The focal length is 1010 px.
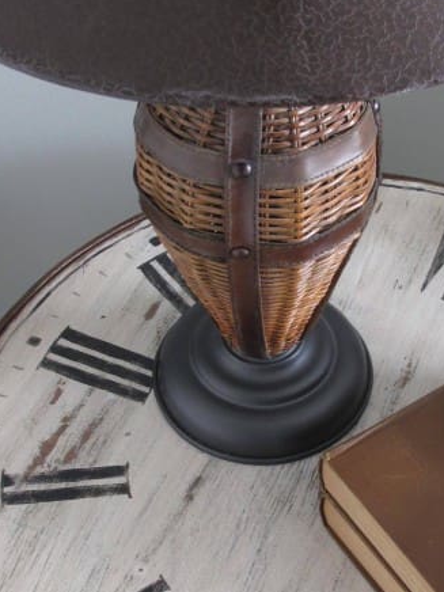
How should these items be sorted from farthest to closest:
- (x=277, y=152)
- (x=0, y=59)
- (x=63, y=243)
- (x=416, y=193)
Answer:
(x=63, y=243) → (x=416, y=193) → (x=277, y=152) → (x=0, y=59)

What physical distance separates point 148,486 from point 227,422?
67 millimetres

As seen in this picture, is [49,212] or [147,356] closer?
[147,356]

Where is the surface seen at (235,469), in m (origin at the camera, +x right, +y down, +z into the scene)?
(0.01, 0.12, 0.67)

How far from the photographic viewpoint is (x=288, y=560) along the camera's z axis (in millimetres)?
620

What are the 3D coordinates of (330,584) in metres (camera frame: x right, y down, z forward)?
(0.07, 0.18, 0.61)

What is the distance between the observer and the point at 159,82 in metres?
0.36

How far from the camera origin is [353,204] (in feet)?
1.86

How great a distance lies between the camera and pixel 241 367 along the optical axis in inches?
26.5

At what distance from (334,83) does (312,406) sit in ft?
1.16

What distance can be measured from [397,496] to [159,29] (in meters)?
0.32

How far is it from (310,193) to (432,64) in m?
0.18

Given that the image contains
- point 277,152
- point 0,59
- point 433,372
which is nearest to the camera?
point 0,59

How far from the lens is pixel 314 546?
24.6 inches

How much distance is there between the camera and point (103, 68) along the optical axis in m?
0.36

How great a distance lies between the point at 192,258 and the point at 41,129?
373 millimetres

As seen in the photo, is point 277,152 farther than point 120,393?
No

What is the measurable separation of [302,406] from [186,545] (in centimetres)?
12

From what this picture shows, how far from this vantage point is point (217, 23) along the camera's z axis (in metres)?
0.35

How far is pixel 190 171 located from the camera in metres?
0.53

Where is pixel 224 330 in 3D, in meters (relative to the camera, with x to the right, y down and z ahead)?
(0.00, 0.02, 0.65)

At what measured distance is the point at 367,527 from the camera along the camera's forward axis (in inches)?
22.8

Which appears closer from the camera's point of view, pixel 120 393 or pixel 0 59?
pixel 0 59
